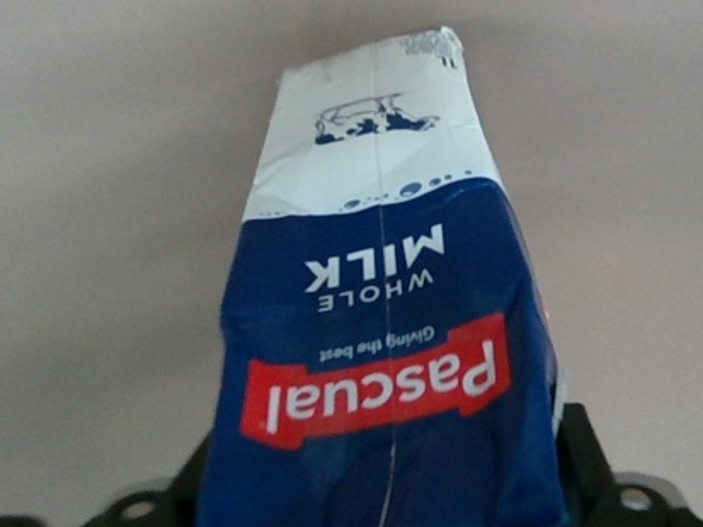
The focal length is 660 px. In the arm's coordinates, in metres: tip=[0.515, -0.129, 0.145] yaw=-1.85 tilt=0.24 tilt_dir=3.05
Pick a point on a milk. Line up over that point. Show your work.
Milk: at (383, 374)
Spot straight below the gripper: (406, 206)
Gap right in the picture ≈ -0.003 m
Gap up in the picture ≈ 0.031 m (measured parallel to the ground, though from here the point appears below the landing spot)
Picture right, in the arm's axes = (cos(yaw), sin(yaw)) = (cos(-1.85), sin(-1.85)) = (-0.276, -0.961)
Picture up, in the arm's axes = (-sin(yaw), cos(yaw)) = (0.961, -0.276)
Move = gap right × picture right + gap up × picture up = -0.003 × (-0.276, -0.961) + 0.031 × (0.961, -0.276) = (0.031, -0.006) m
New position = tip + move = (0.515, -0.129) + (0.031, -0.006) = (0.546, -0.135) m
Length of the move = √(0.031² + (-0.006)²) = 0.032 m
Already lined up (within 0.02 m)? 0.032 ≥ 0.02, so no
